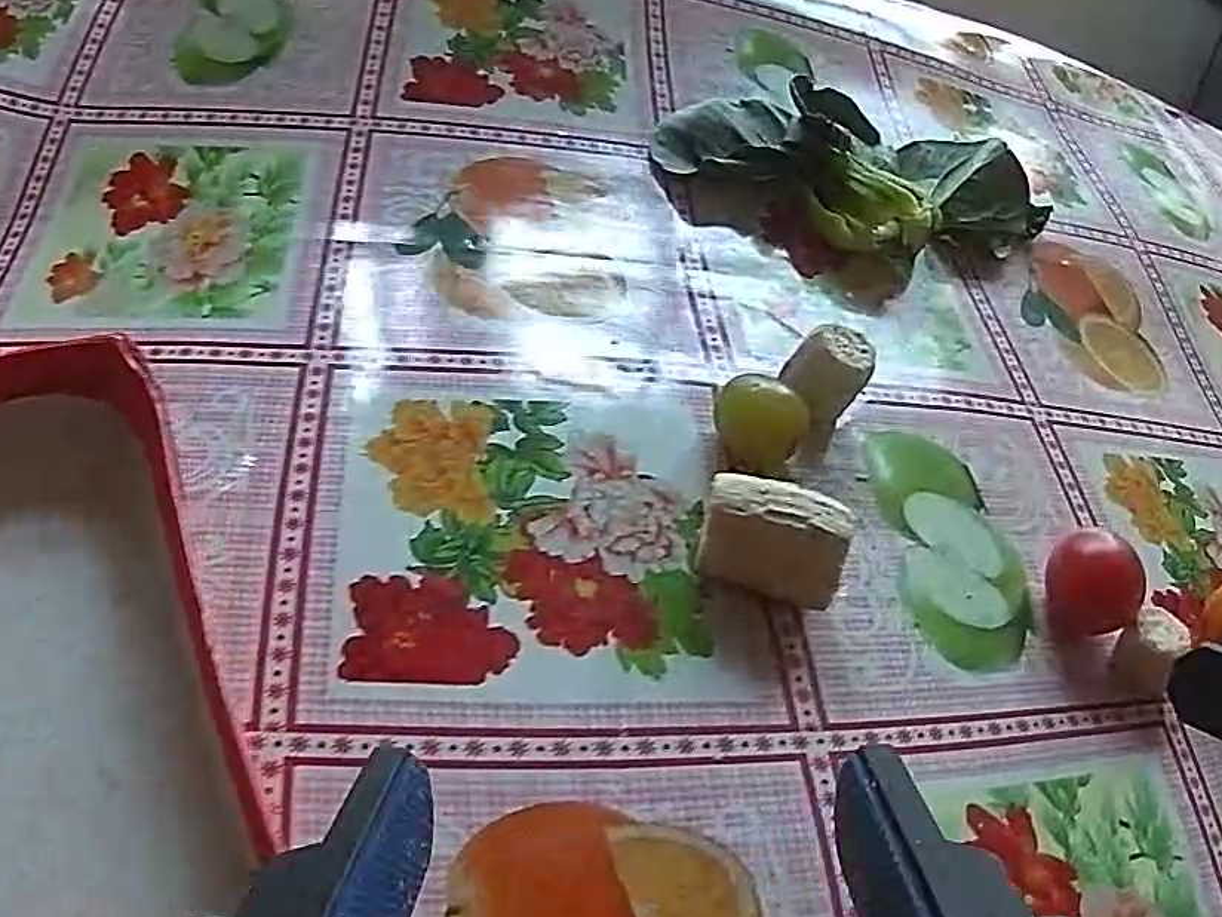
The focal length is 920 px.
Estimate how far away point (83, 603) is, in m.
0.186
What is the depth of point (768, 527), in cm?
21.9
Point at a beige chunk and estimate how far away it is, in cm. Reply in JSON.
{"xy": [770, 537], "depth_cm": 21.9}
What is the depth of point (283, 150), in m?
0.301
